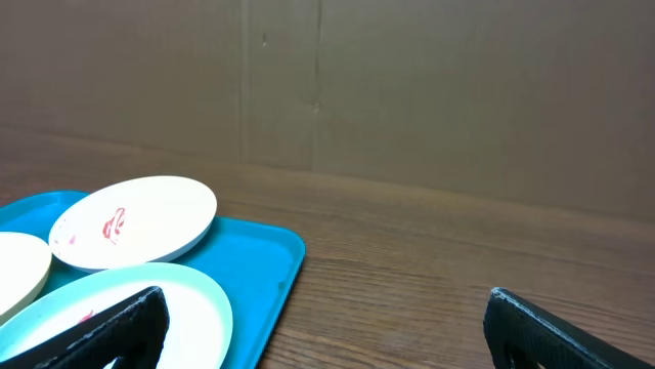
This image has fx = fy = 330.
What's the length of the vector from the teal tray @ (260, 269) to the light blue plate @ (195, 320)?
9 centimetres

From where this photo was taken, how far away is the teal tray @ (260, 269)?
38 centimetres

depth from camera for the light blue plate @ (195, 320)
30 centimetres

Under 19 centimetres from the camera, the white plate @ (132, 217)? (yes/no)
no

